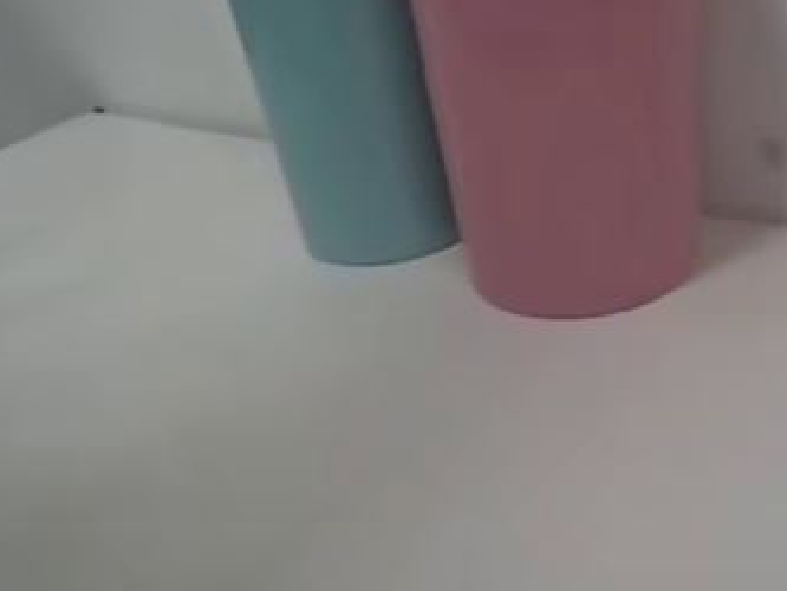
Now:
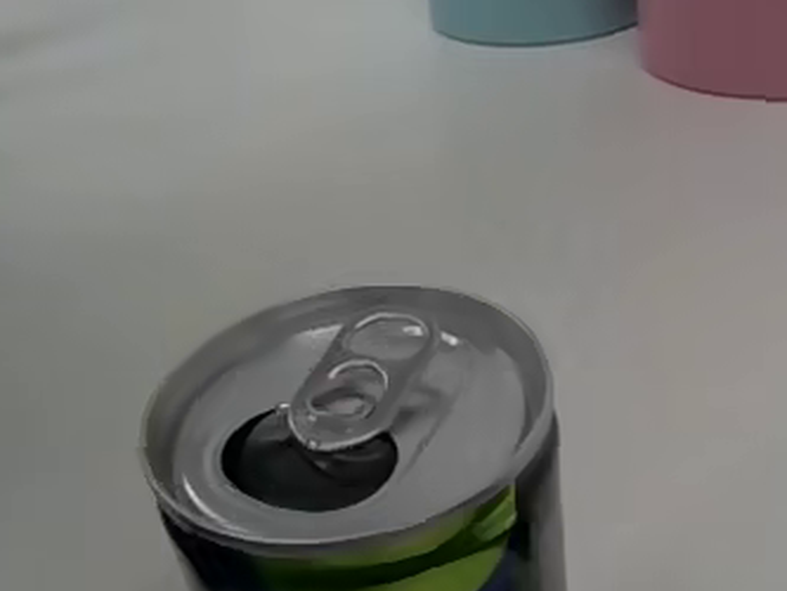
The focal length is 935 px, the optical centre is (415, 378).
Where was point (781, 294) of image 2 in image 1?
[556, 522]
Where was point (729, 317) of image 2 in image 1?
[518, 548]
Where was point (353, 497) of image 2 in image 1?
out of view
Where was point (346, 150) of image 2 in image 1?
[232, 392]
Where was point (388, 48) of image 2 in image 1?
[264, 271]
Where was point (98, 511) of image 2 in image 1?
out of view
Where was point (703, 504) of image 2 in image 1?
out of view
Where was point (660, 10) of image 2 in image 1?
[473, 248]
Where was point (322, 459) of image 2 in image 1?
out of view
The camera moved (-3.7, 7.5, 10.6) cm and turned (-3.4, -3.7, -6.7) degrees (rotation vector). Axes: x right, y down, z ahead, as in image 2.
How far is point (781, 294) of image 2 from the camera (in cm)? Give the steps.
In image 1: (556, 522)
Lens distortion: small
With the camera's turn undone = (556, 522) rotated by (3.4, 3.7, 6.7) degrees = (602, 486)
Shift in y = 486 - 294 = 192 px
Pixels from centre = 486 - 378 = 108 px
Depth = (focal length * move down - pixels from centre * move ahead) / shift = (935 * 7.5 - 108 * 10.6) / 192 = (7012.5 - 1144.8) / 192 = 5867.7 / 192 = 30.6 cm
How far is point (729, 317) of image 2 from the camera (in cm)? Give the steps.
In image 1: (518, 548)
Lens distortion: small
With the camera's turn undone = (518, 548) rotated by (3.4, 3.7, 6.7) degrees = (561, 507)
Shift in y = 507 - 317 = 190 px
Pixels from centre = 507 - 378 = 129 px
Depth = (focal length * move down - pixels from centre * move ahead) / shift = (935 * 7.5 - 129 * 10.6) / 190 = (7012.5 - 1367.4) / 190 = 5645.1 / 190 = 29.7 cm
